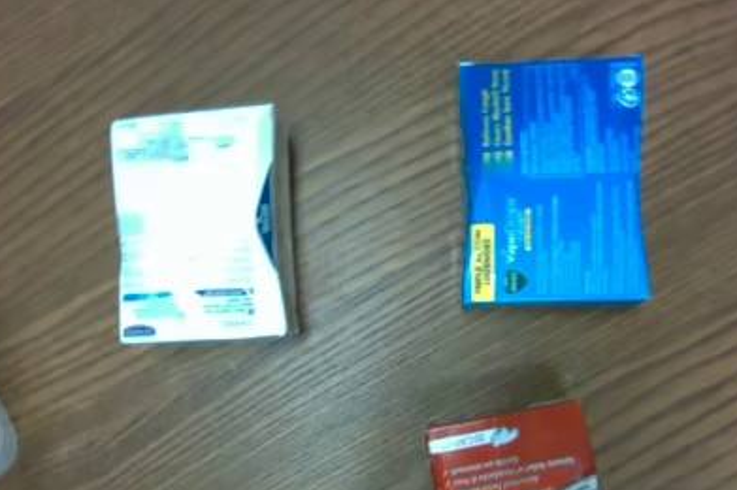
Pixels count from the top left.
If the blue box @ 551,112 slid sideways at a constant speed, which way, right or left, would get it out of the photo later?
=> left
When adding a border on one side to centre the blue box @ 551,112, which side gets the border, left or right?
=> right
